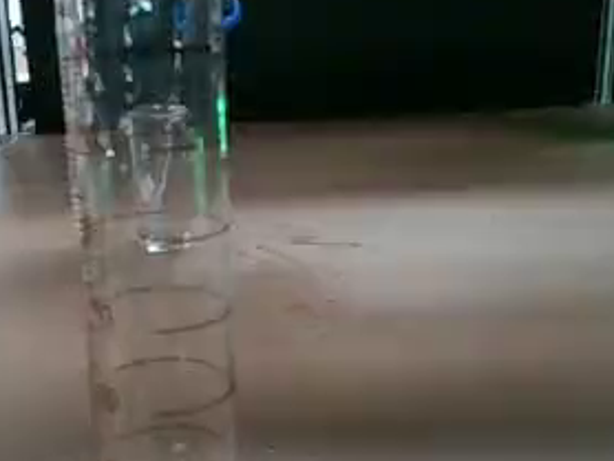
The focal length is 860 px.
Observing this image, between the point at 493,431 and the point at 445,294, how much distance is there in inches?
8.19

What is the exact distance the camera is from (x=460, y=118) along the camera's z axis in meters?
1.66

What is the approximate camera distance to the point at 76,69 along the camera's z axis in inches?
5.91

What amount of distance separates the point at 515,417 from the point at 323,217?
0.46m

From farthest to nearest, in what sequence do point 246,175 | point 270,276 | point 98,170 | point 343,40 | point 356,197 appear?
point 343,40
point 246,175
point 356,197
point 270,276
point 98,170

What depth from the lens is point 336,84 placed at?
1.74m

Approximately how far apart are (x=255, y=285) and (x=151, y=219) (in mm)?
487

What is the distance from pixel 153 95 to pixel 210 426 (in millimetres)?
67

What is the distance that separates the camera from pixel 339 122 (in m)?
1.67

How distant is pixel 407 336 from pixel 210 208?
1.268 feet

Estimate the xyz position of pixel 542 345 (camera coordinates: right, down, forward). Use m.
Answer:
(0.132, 0.067, 0.516)

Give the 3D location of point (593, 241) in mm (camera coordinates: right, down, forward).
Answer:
(228, 11, 747)

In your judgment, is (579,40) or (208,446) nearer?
(208,446)

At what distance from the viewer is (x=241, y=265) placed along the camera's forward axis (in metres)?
0.70

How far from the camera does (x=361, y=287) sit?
0.63 meters

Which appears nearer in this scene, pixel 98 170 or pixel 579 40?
pixel 98 170

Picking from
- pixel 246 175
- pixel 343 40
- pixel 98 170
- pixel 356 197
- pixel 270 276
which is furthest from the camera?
pixel 343 40

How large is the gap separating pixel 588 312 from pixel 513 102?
50.19 inches

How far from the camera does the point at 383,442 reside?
0.40m

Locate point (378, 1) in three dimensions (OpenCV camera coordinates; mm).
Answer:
(128, -435, 1720)

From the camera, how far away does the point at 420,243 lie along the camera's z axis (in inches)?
29.52

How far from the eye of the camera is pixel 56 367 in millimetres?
480

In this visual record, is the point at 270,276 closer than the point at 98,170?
No
